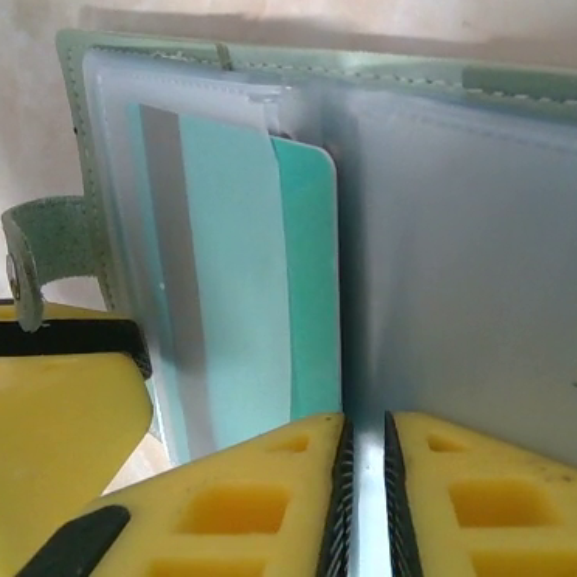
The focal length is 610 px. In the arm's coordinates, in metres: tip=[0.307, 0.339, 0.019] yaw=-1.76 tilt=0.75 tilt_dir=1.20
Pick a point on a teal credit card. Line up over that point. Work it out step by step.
Teal credit card: at (238, 200)
Where the gripper would land: (379, 436)
Gap right in the picture ~ -0.027 m
Gap up in the picture ~ 0.034 m
Picture right, in the arm's axes = (cos(yaw), sin(yaw)) = (cos(-1.76), sin(-1.76)) = (-0.188, -0.982)
Picture up, in the arm's axes = (-sin(yaw), cos(yaw)) = (0.982, -0.188)
Move = gap right * picture right + gap up * picture up = -0.027 * (-0.188, -0.982) + 0.034 * (0.982, -0.188) = (0.038, 0.020) m
New position = tip + move = (0.307, 0.339) + (0.038, 0.020) = (0.345, 0.359) m
Length of the move = sqrt(0.038**2 + 0.020**2) = 0.043 m
Lined up already (within 0.02 m)? 0.043 >= 0.02, so no
